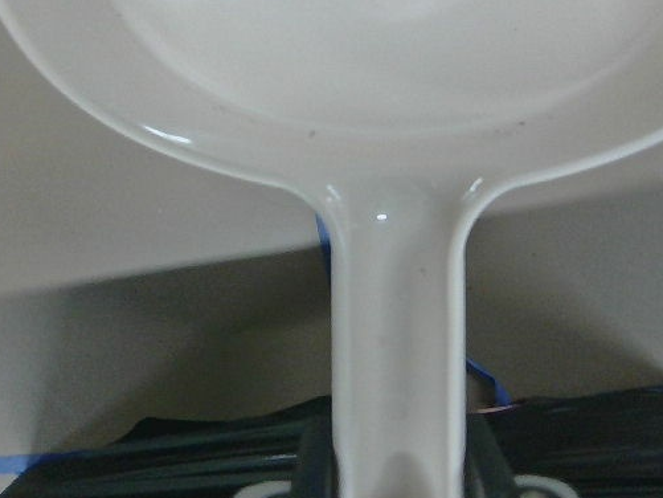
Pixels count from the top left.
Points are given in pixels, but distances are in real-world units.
pixel (528, 198) to pixel (523, 354) dist = 2.6 inches.
depth to pixel (528, 198) = 8.9 inches.
true distance pixel (637, 280) to pixel (200, 298) = 6.8 inches.
pixel (637, 280) distance from lens = 9.1 inches.
pixel (166, 31) depth = 7.7 inches.
shallower of pixel (523, 354) and pixel (232, 94) = Pixel (232, 94).
